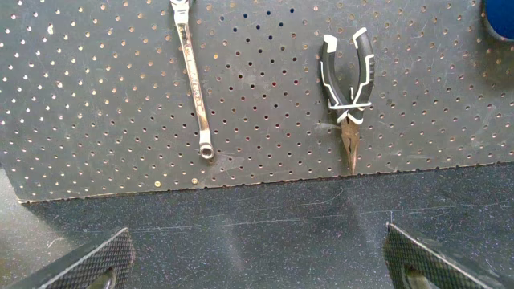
Teleop check — nudging the hand 10 cm forward, would it still be short of the pliers @ x=345, y=103? (Y/N)
Y
Approach-axis distance from fingertips to the pegboard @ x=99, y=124, please. I need it in cm.
Around 22.6 cm to go.
how far forward along the approach axis is the silver wrench relative to the finger tips
I need it in cm.
The silver wrench is 22.2 cm ahead.
Estimate how far the pliers @ x=345, y=103 sits to the left or right of the gripper tips. I need it in cm.
Best guess: 9.6 cm right.
